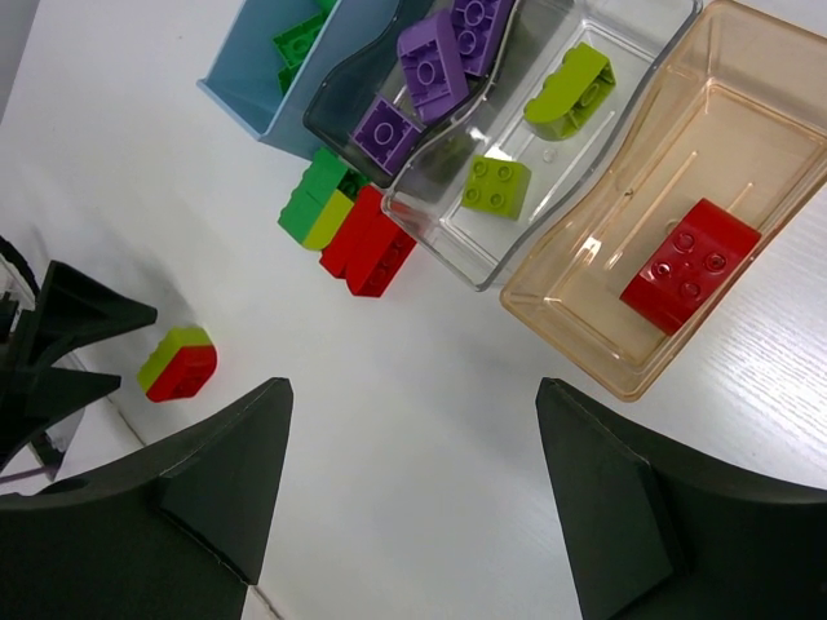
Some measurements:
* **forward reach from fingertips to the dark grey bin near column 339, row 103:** 24 centimeters
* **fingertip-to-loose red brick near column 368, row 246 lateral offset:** 3 centimeters left
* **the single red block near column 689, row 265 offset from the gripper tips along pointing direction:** 9 centimeters
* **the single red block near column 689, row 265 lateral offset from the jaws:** 13 centimeters right
